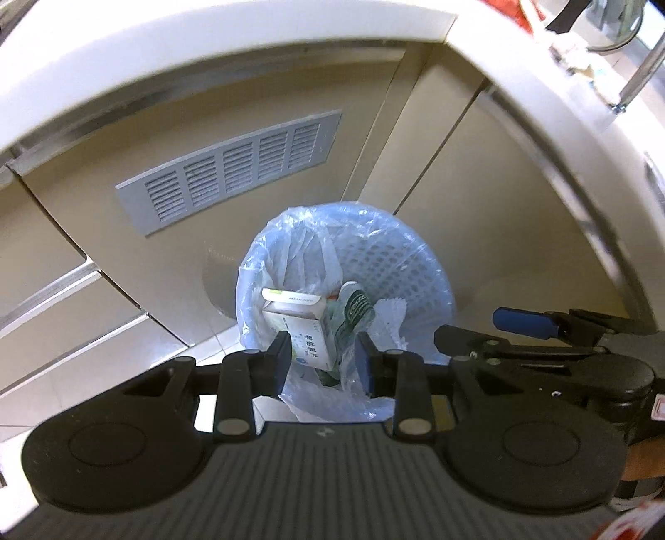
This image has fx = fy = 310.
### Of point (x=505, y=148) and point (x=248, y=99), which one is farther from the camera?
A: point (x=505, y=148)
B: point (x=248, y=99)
A: point (x=505, y=148)

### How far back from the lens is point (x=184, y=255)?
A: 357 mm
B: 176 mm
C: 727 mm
A: 357 mm

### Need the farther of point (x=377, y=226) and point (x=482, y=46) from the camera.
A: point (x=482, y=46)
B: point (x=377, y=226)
B: point (x=377, y=226)

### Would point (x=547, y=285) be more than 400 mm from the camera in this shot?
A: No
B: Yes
A: No

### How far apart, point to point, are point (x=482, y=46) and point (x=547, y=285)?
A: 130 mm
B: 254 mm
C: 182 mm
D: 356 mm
B: 254 mm

